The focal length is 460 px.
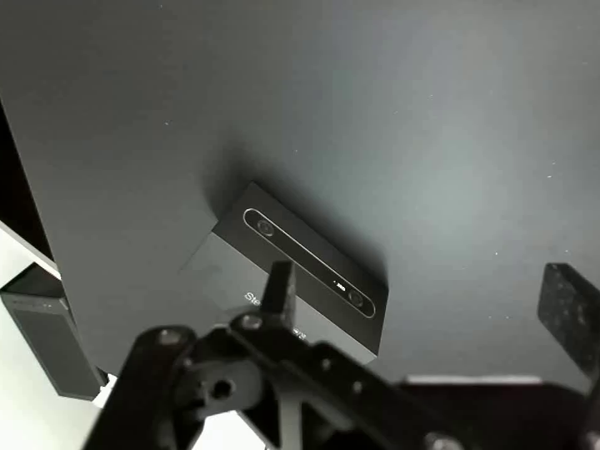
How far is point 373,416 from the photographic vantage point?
0.076m

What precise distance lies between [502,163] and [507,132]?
30mm

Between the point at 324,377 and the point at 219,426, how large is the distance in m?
0.748

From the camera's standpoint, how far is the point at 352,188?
18.39 inches

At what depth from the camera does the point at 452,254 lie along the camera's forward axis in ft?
1.563

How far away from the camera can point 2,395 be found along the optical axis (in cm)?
129.8

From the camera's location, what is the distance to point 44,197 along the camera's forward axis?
0.603 m

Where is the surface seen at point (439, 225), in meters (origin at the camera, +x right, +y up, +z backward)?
(0.143, -0.001, -0.463)

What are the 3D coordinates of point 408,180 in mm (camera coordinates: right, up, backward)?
(107, 43, -445)

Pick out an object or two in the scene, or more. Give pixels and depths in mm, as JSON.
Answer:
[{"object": "bench", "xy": [463, 137], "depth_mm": 406}, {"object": "black box", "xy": [311, 272], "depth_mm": 463}]

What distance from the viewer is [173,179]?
1.730 ft

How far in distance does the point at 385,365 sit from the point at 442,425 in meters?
0.555

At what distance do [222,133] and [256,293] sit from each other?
16.7cm

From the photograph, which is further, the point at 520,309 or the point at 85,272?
the point at 85,272

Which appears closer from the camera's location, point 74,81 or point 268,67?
point 268,67

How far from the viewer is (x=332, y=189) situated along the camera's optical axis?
0.475 meters

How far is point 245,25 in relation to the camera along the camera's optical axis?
0.410 meters

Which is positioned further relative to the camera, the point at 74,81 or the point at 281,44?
the point at 74,81
